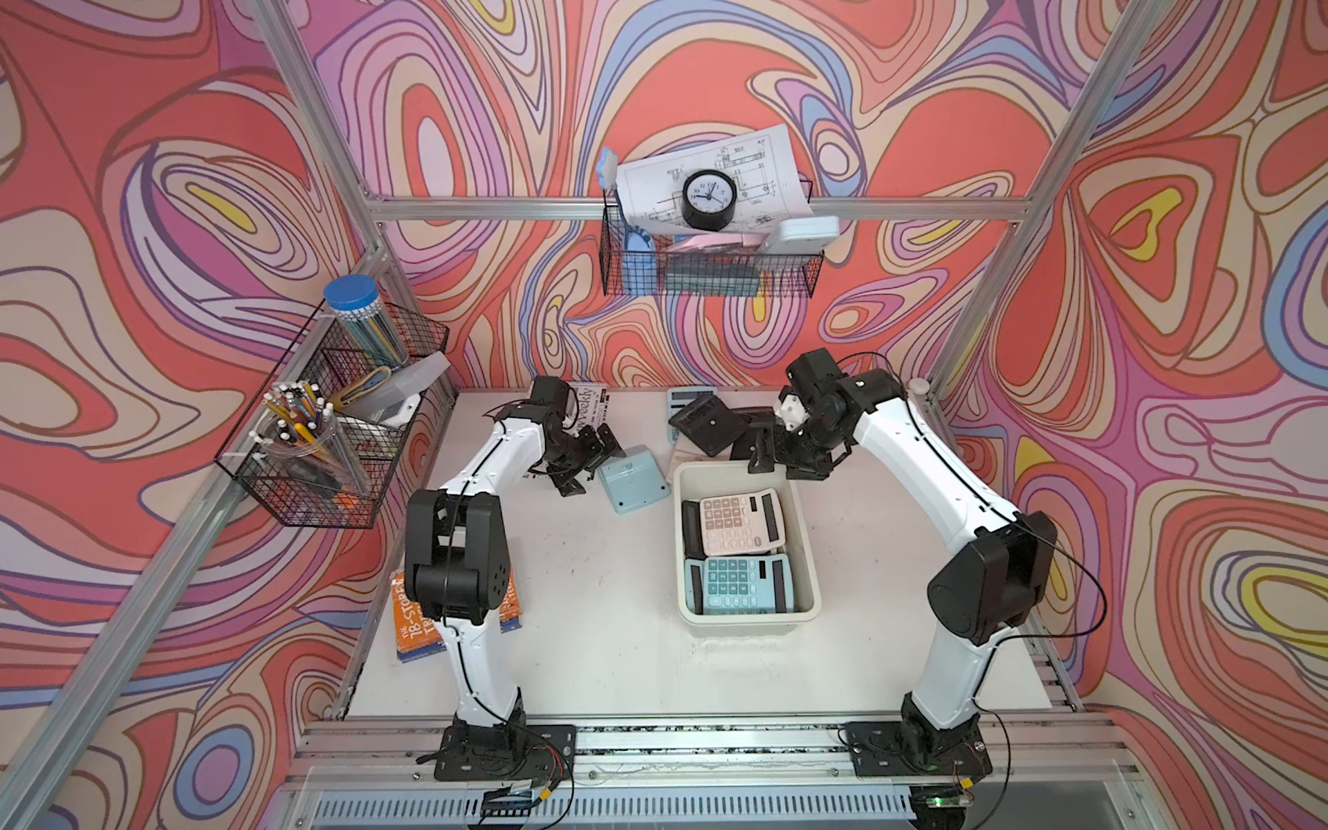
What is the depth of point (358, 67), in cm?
75.6
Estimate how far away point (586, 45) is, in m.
0.753
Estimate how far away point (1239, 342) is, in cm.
59.7
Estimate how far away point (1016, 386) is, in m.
0.985
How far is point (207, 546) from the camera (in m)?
0.576
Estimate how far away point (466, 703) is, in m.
0.617
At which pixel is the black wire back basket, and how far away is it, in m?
(633, 265), 0.809 m
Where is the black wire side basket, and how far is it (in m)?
(321, 442), 0.625 m
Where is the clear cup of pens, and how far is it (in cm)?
(297, 425), 57.1 cm
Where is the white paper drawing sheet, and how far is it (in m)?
(749, 181), 0.846 m
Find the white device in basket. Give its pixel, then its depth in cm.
(800, 234), 71.9 cm
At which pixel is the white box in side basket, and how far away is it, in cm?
(394, 402), 73.6 cm
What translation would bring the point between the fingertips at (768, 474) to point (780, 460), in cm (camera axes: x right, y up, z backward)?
-0.3, 2.8, 10.6
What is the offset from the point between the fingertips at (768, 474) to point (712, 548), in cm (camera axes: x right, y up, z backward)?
-8.8, -13.4, -5.8
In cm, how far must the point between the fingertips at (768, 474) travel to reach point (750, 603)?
21.2
